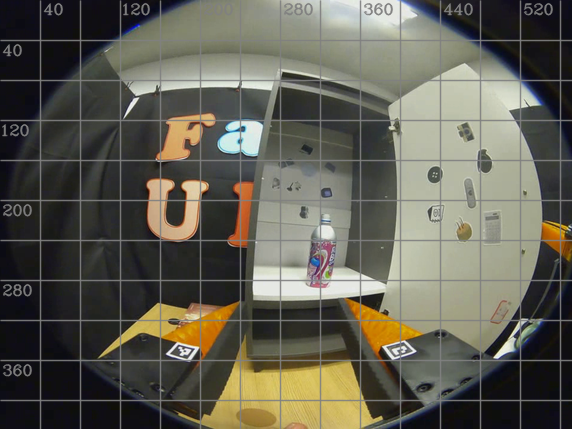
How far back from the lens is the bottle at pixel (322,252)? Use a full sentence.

Seen from the camera, the bottle at pixel (322,252) lies at a depth of 413 millimetres.

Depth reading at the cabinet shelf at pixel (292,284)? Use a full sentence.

The camera depth at the cabinet shelf at pixel (292,284) is 422 millimetres.

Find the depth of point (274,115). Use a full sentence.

The estimated depth of point (274,115) from the camera is 604 millimetres.

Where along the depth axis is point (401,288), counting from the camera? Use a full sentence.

Point (401,288) is at a depth of 349 millimetres.

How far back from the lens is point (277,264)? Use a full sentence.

From where the picture was taken, point (277,264) is about 633 millimetres away.

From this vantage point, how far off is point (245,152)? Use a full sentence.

Seen from the camera, point (245,152) lies at a depth of 793 millimetres.

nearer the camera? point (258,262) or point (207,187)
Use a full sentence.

Of point (258,262) and point (207,187), the camera is closer to point (258,262).

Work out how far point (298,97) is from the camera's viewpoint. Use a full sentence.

Point (298,97) has a depth from the camera of 435 millimetres.

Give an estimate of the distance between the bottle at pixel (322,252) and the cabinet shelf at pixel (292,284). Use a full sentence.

The estimated distance from the cabinet shelf at pixel (292,284) to the bottle at pixel (322,252) is 112 millimetres.

